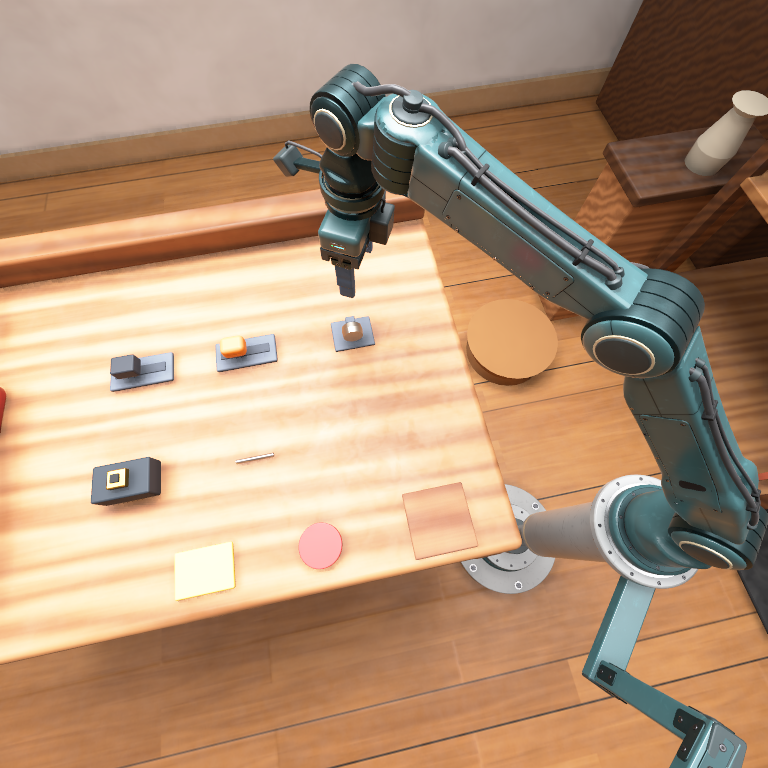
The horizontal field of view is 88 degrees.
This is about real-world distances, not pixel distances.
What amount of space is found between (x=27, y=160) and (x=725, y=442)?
10.227 ft

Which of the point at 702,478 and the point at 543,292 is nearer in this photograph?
the point at 543,292

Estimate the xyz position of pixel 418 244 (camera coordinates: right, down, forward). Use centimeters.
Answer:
(6.5, -26.3, 74.8)

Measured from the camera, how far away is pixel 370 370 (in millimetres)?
652

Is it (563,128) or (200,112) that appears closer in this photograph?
(200,112)

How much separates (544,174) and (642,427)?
2242 mm

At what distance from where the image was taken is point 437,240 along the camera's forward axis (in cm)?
203.3

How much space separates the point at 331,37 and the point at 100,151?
1.380 meters

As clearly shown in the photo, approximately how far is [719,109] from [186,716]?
3.099 metres

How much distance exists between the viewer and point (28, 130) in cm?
203.1

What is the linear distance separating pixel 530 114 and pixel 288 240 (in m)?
2.365

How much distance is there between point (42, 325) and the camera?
69.0 cm

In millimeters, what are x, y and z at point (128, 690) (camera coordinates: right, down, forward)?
(-862, 1034, 1337)

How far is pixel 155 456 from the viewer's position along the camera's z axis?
1.978 ft

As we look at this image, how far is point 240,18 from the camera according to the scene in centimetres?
179.1

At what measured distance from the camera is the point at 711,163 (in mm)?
1144

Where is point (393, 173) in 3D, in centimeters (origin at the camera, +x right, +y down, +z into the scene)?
(0.8, -17.9, 33.8)

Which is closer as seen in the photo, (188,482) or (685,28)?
(188,482)

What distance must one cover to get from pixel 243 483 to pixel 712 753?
0.602m

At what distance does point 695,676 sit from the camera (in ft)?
4.388

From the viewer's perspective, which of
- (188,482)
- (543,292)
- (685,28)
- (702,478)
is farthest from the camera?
(685,28)

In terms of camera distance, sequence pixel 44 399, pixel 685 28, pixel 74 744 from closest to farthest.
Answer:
pixel 44 399
pixel 74 744
pixel 685 28

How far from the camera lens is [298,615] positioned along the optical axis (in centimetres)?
141.5
